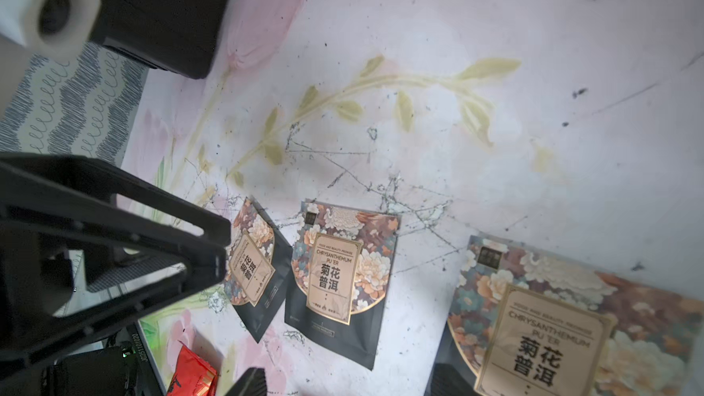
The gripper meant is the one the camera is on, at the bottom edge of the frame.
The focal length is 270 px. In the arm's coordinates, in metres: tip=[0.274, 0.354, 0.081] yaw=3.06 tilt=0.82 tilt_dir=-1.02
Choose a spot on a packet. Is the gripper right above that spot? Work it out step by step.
Packet: at (337, 286)
Where the gripper would land: (411, 342)
Error right in the picture ≈ -0.050 m
Error up in the picture ≈ 0.028 m
Picture right, in the arm's axes = (cos(yaw), sin(yaw)) = (cos(3.06), sin(3.06)) = (-0.997, 0.082)
Picture up, in the arm's axes = (-sin(yaw), cos(yaw)) = (-0.082, -0.997)
Move = error right × picture right + error up × picture up = -0.050 × (-0.997, 0.082) + 0.028 × (-0.082, -0.997) = (0.048, -0.032) m
New position = tip + move = (0.274, 0.354) + (0.048, -0.032) = (0.322, 0.322) m
Length of the move = √(0.048² + (-0.032)²) = 0.058 m
Lined up (within 0.02 m)? 0.058 ≥ 0.02, so no
